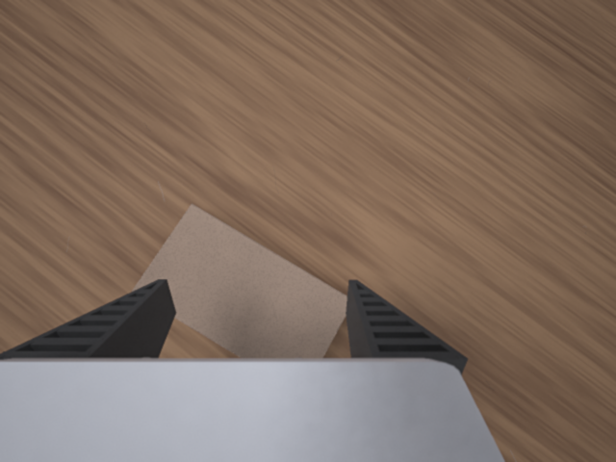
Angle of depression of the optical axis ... 81 degrees
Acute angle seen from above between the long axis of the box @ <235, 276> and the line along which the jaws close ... 30 degrees
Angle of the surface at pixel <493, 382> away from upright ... 90 degrees
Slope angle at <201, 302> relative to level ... 0 degrees
